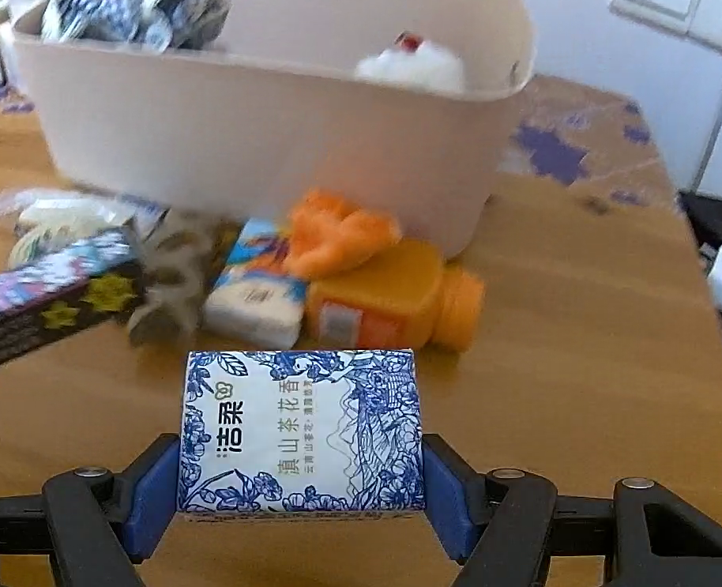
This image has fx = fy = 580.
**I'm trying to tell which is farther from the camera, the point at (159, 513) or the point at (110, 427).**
the point at (110, 427)

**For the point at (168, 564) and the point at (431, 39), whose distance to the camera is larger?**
the point at (431, 39)

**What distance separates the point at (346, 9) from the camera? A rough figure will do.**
398 millimeters

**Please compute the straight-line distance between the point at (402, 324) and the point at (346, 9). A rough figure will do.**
262 millimeters

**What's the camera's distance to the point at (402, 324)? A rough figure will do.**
262 millimeters

